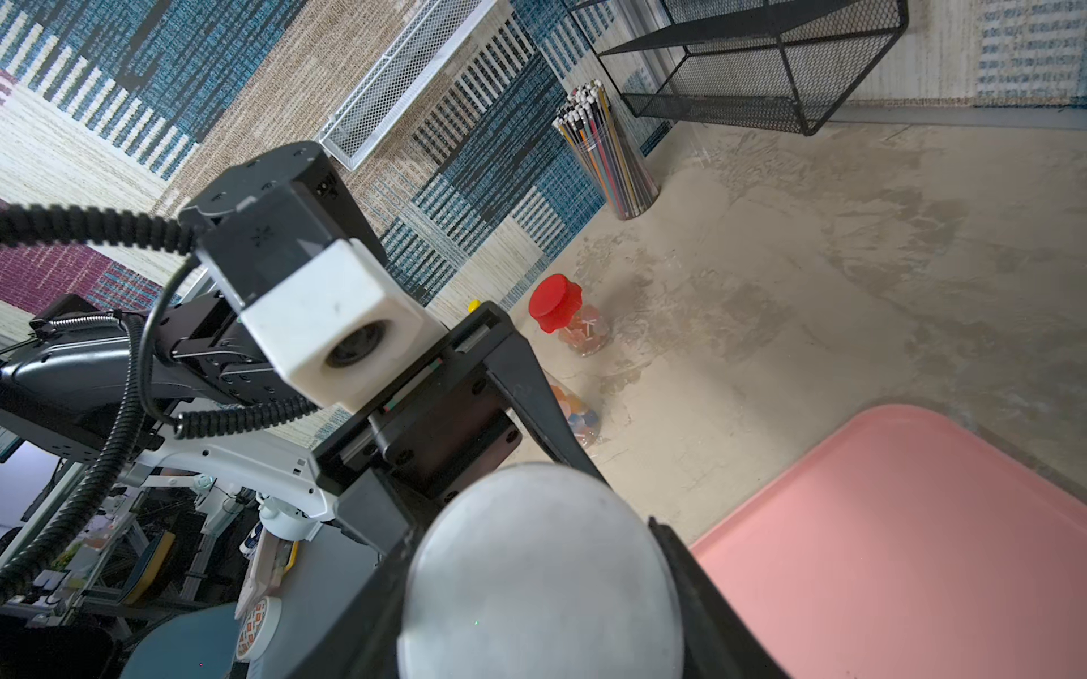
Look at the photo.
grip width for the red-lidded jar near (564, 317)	2.3 inches
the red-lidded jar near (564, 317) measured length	4.6 inches
